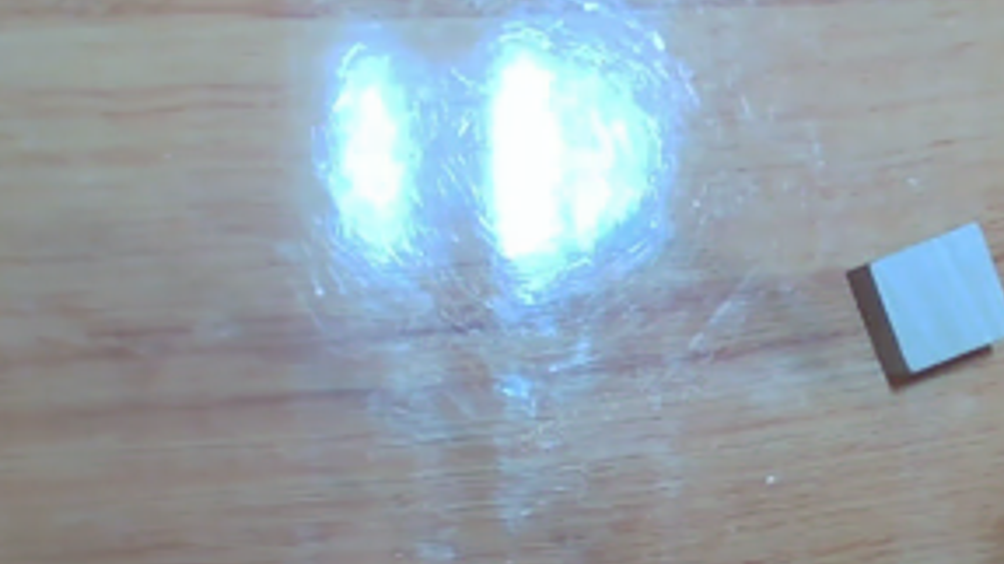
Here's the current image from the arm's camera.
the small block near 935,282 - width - 0.029 m
